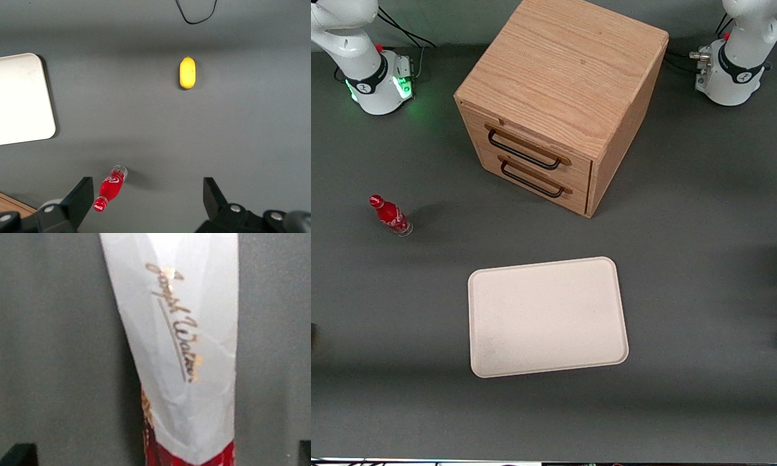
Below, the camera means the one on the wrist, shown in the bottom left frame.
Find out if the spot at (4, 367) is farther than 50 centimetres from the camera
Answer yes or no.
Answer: no
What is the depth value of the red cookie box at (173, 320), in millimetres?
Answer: 121 millimetres
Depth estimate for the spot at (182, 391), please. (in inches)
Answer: 4.8 inches
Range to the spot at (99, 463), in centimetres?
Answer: 24.7 centimetres
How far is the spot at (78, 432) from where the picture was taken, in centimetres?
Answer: 24.3 centimetres
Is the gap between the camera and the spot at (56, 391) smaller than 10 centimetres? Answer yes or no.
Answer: no
